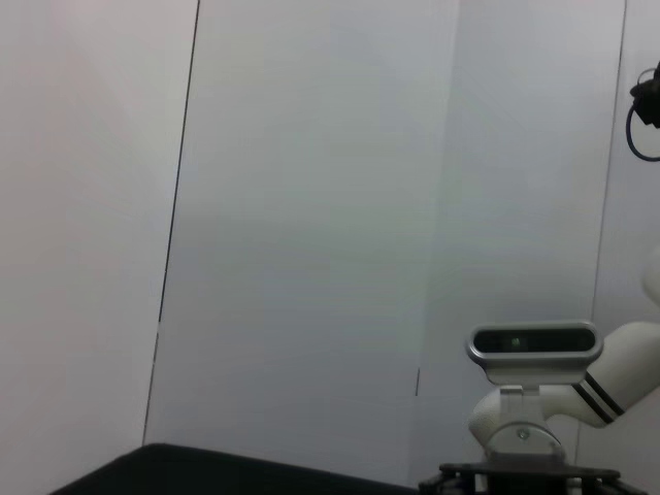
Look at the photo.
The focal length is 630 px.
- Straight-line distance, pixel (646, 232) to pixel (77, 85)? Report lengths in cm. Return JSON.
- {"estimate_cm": 73.8}
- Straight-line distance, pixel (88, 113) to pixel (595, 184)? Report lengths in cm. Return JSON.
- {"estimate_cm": 65.3}
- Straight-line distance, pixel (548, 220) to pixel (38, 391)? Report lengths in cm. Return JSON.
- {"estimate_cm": 66.7}
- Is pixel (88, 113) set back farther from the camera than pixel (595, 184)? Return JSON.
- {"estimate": false}
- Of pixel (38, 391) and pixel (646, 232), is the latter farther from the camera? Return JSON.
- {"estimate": true}
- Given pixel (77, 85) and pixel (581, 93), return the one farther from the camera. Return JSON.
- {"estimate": "pixel (581, 93)"}
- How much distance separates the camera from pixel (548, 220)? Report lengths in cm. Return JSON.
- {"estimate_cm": 86.2}
